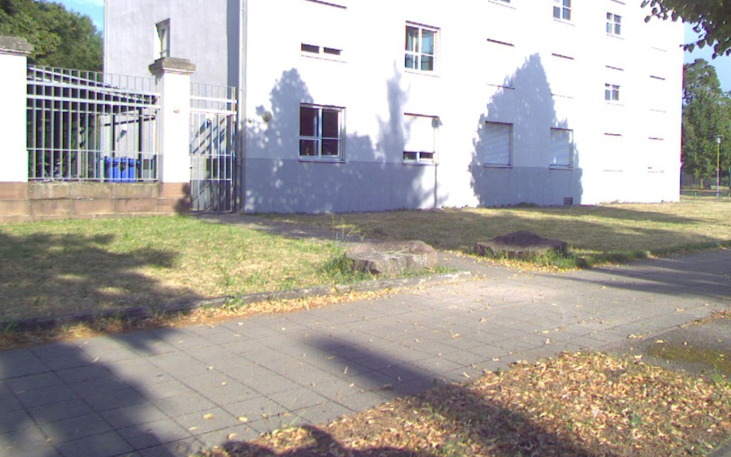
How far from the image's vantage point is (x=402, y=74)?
64.2ft

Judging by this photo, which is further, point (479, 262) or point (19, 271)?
point (479, 262)

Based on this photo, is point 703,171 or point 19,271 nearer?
point 19,271

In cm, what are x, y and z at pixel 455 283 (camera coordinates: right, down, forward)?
(107, 62, 796)

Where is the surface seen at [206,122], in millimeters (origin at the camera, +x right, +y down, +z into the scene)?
(-4352, -2807, 18106)

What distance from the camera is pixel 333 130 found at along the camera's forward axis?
18.5m

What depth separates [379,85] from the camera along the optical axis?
19.0 metres

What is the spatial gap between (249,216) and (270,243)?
5.07 meters

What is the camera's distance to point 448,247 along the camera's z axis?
38.5ft

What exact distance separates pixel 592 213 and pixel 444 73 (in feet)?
20.1

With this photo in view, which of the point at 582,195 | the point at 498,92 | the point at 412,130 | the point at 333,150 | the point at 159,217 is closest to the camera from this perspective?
the point at 159,217

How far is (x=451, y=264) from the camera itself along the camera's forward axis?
9532mm

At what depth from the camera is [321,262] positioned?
8.94 m

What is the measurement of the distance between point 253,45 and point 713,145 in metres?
56.2

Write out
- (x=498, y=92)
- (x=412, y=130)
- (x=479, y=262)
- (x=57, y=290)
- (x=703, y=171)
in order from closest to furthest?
(x=57, y=290), (x=479, y=262), (x=412, y=130), (x=498, y=92), (x=703, y=171)

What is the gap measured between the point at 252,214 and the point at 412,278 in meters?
8.88

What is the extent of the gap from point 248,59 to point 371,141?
14.4 ft

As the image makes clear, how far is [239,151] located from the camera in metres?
16.5

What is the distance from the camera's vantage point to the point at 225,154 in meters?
17.1

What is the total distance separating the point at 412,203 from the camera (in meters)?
20.2

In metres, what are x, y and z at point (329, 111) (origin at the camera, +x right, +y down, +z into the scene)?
(-1.02, -3.16, 18.45)

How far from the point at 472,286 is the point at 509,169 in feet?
52.3

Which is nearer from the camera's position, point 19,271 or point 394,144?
point 19,271
